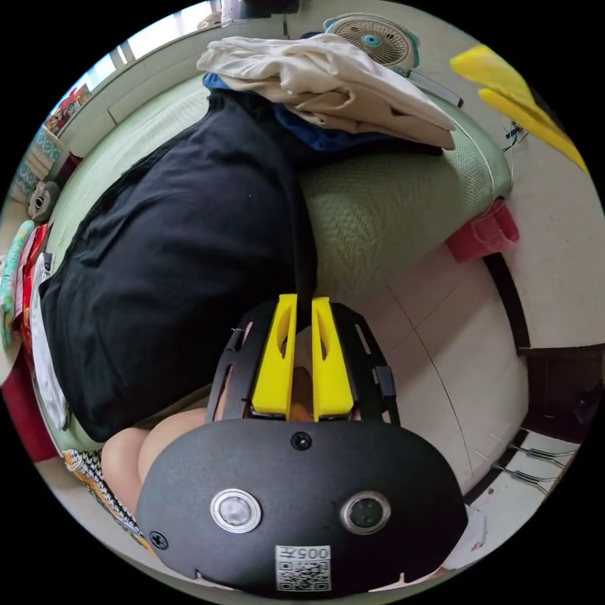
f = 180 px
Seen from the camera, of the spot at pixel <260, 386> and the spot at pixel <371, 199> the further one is the spot at pixel <371, 199>.
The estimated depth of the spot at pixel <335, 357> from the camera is 8.1 cm.
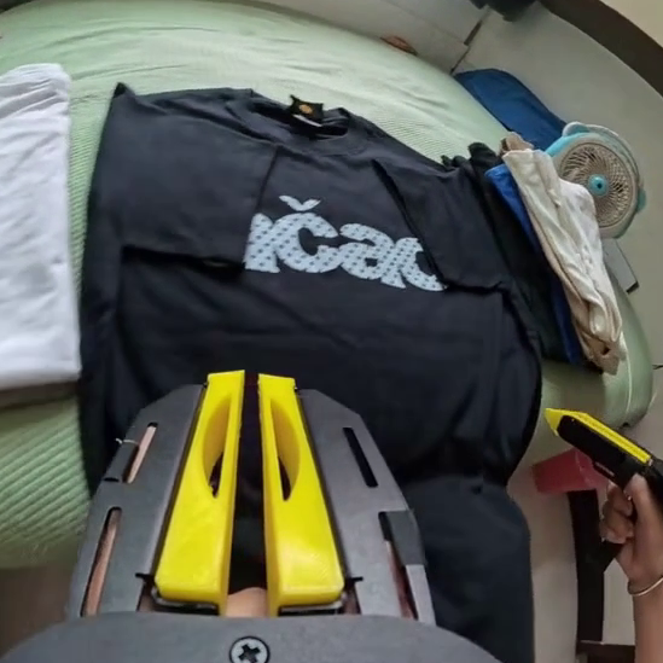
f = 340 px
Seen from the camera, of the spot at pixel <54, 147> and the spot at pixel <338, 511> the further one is the spot at pixel <54, 147>.
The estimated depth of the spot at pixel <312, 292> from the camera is 28.5 cm.
